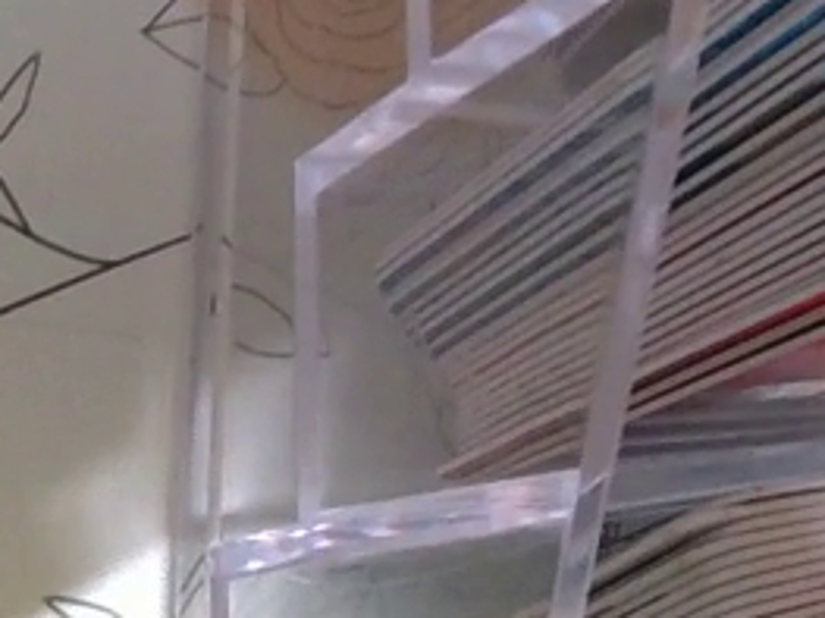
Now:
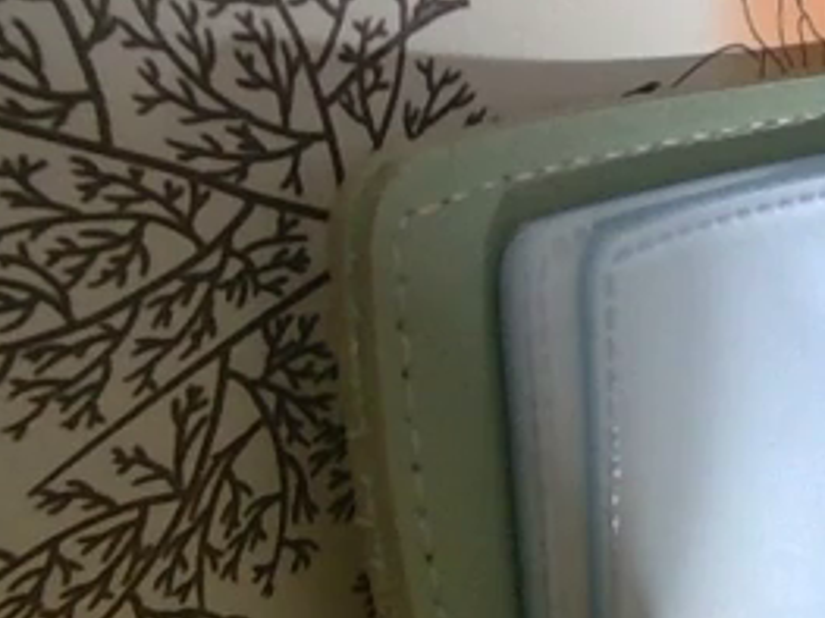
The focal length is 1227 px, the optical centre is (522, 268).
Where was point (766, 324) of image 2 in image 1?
out of view
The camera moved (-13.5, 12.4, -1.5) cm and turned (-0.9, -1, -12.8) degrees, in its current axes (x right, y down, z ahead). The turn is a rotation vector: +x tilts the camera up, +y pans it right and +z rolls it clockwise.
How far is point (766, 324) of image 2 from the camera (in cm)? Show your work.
In image 1: out of view, so can't triangulate
Depth by eye: about 9.3 cm
